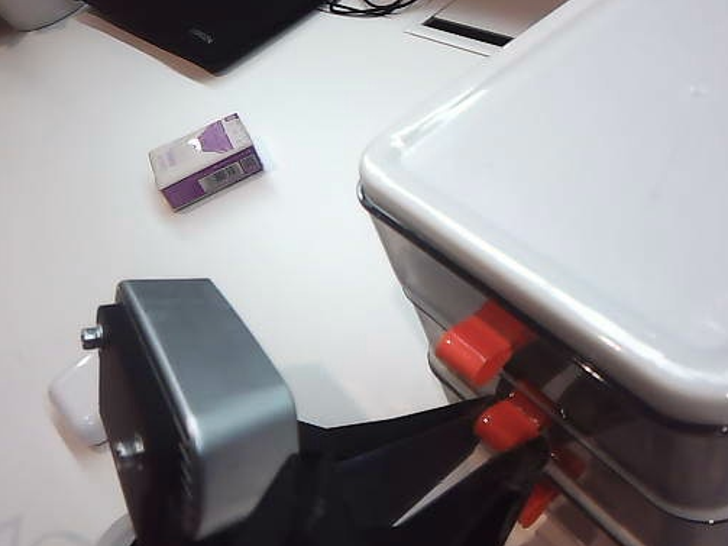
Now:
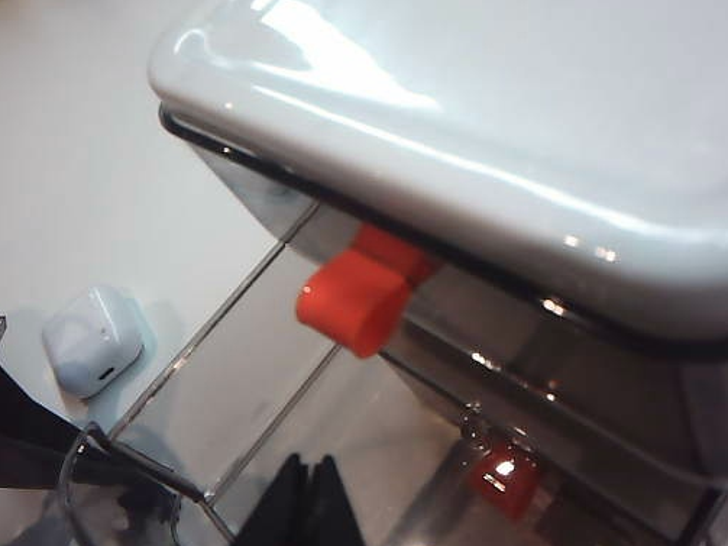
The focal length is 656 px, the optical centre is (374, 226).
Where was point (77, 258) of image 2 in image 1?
[63, 325]
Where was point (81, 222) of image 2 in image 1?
[63, 293]
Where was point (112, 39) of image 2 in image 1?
[72, 127]
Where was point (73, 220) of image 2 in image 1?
[53, 292]
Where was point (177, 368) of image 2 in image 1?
hidden
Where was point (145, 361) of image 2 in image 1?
hidden
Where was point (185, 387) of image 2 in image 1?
hidden
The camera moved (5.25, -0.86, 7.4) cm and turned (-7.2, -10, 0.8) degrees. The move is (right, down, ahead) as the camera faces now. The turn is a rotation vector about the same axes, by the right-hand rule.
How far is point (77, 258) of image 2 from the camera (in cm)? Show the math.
Match in image 1: (63, 325)
Lens distortion: small
With the camera's turn undone = (63, 325) rotated by (7.2, 10, -0.8) degrees = (197, 241)
Parallax in x = 197 - 77 = 120 px
Pixels from centre = 197 - 374 = -177 px
Depth = (focal length × move right - pixels from centre × move ahead) / parallax = (656 × 5.25 - (-177) × 7.4) / 120 = (3444 - (-1309.8)) / 120 = 4753.8 / 120 = 39.6 cm
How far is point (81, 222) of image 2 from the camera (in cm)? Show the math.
Match in image 1: (63, 293)
Lens distortion: small
With the camera's turn undone = (63, 293) rotated by (7.2, 10, -0.8) degrees = (195, 212)
Parallax in x = 195 - 81 = 114 px
Pixels from centre = 195 - 374 = -179 px
Depth = (focal length × move right - pixels from centre × move ahead) / parallax = (656 × 5.25 - (-179) × 7.4) / 114 = (3444 - (-1324.6)) / 114 = 4768.6 / 114 = 41.8 cm
